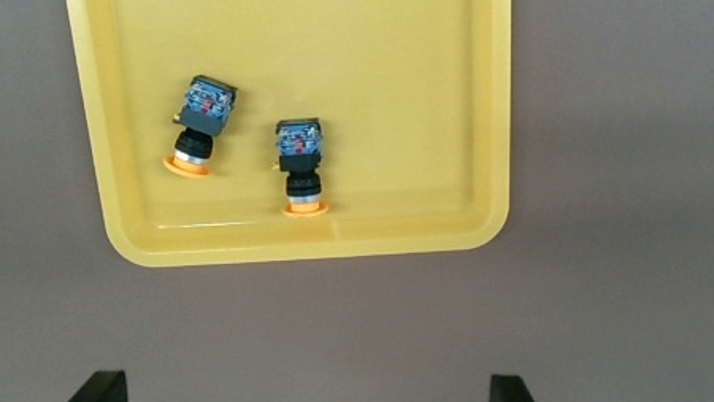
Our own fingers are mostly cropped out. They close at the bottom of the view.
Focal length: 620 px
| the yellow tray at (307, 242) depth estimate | 51.4cm |
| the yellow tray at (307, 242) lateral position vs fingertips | left by 2.7cm |
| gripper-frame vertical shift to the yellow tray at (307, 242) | down by 4.5cm |
